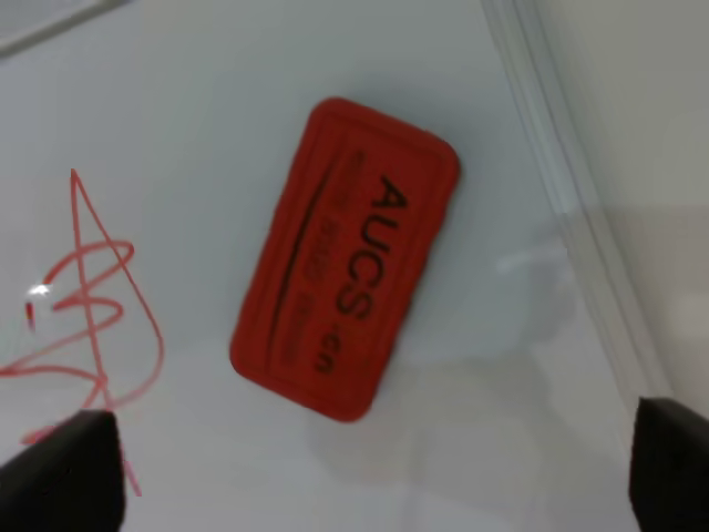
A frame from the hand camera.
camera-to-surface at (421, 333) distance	10.5 in
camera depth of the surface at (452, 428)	10.4 in
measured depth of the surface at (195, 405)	11.1 in
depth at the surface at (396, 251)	10.4 in
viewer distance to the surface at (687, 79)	9.7 in
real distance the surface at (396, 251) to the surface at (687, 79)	4.8 in
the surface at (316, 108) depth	10.4 in
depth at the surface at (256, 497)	11.1 in
